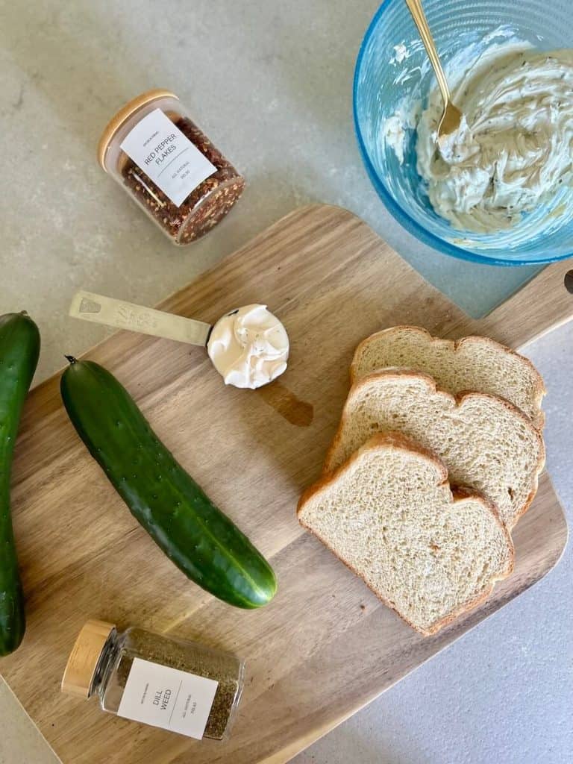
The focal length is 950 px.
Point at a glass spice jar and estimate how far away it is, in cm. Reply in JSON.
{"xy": [155, 678], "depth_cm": 57.2}
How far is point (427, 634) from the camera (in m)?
0.60
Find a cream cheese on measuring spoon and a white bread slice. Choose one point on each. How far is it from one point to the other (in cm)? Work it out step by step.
Cream cheese on measuring spoon: at (249, 347), depth ≈ 59.4 cm
White bread slice: at (449, 434), depth ≈ 59.0 cm
Offset in the image plane ≈ 13.5 cm
Depth offset = 59.4 − 59.0 = 0.4 cm
Distance = √(offset in the image plane² + depth offset²) = √(13.5² + 0.4²) = 13.5 cm
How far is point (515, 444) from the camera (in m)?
0.59
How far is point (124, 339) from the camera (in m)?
0.62
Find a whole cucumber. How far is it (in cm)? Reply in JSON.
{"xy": [162, 489], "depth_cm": 57.8}
